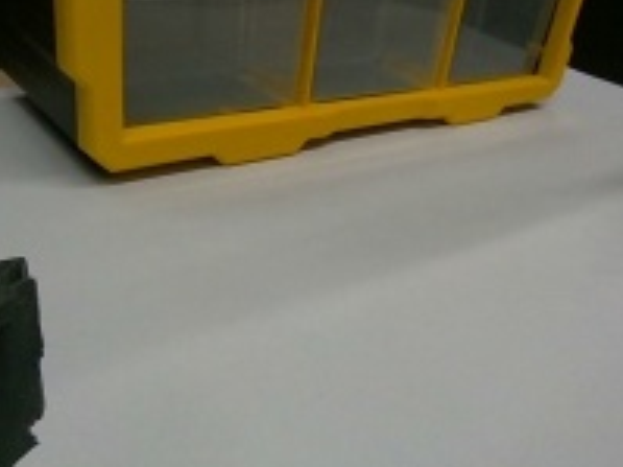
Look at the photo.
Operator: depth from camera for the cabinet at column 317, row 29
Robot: approximately 39.2 centimeters
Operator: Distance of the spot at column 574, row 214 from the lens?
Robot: approximately 39.2 centimeters
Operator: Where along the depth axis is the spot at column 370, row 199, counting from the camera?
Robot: approximately 37.5 centimeters
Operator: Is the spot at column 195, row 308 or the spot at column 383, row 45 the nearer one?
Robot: the spot at column 195, row 308
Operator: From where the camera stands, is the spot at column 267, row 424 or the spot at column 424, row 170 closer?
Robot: the spot at column 267, row 424
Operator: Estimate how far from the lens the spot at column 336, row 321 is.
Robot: approximately 27.3 centimeters
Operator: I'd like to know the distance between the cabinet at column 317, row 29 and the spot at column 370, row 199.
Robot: approximately 10.2 centimeters
